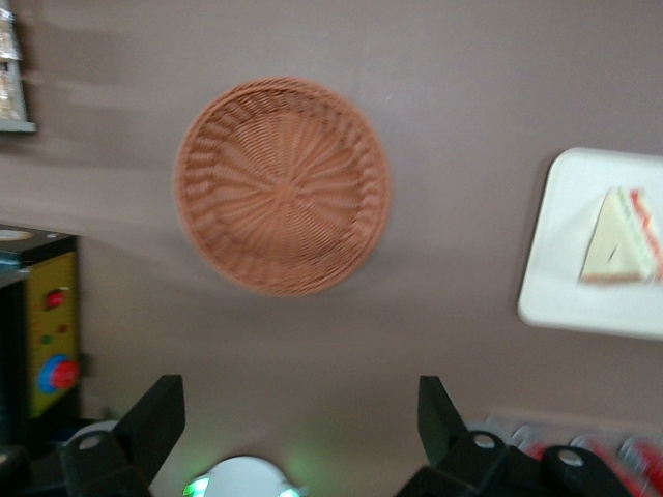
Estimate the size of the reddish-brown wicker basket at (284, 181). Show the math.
Physical span ≈ 29.1 cm
Edge pixels: (227, 92), (340, 280)
Span in the image = √((340 - 227)² + (280 - 92)²) = 219 px
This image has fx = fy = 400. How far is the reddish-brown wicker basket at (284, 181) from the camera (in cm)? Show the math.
Distance = focal length · physical span / span in the image = 400 · 29.1 / 219 = 53.2 cm
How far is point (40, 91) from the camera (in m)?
0.568
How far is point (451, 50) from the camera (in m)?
0.545
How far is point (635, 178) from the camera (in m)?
0.576
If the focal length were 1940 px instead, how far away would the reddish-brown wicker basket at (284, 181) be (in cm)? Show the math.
Distance = focal length · physical span / span in the image = 1940 · 29.1 / 219 = 257.8 cm
